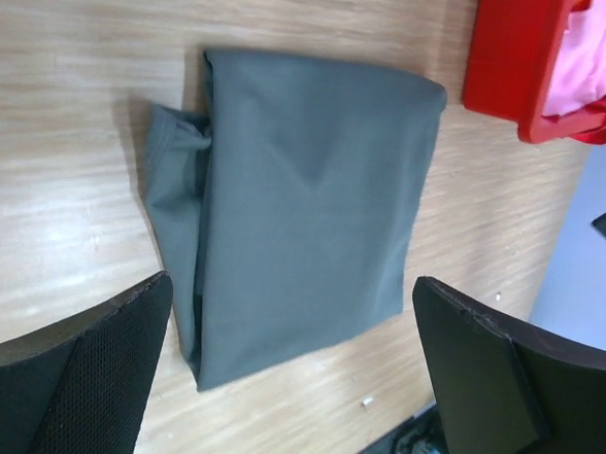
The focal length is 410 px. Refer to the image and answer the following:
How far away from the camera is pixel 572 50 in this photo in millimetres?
346

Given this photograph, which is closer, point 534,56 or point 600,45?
point 534,56

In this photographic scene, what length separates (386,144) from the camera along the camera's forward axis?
0.927 feet

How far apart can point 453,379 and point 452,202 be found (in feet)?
1.142

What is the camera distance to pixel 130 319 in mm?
109

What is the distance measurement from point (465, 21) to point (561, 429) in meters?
0.351

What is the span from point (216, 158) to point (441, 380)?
158mm

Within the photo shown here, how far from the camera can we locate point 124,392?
0.347 ft

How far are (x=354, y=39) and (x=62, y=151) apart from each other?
0.194 meters

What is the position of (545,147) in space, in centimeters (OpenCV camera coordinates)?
(31.6, -10.3, 52.0)

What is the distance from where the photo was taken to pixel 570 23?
330 mm

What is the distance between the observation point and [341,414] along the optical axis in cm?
45.8

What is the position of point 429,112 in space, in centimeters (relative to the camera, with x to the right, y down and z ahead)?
(9.2, -8.4, 29.5)

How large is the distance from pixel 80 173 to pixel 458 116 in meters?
0.321

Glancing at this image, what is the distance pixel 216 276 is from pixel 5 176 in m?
0.119

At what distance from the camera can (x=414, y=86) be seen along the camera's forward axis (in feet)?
0.947

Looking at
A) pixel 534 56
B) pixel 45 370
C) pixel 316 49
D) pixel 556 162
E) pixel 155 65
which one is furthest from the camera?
pixel 556 162

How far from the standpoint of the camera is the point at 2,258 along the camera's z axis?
197 millimetres

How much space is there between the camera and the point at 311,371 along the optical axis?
39.0cm

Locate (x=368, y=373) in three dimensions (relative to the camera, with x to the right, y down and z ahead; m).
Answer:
(0.075, 0.167, 0.460)

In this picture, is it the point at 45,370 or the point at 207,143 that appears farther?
the point at 207,143

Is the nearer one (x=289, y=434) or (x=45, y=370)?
(x=45, y=370)

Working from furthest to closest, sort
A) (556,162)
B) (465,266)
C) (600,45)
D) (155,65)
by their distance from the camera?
(556,162), (465,266), (600,45), (155,65)
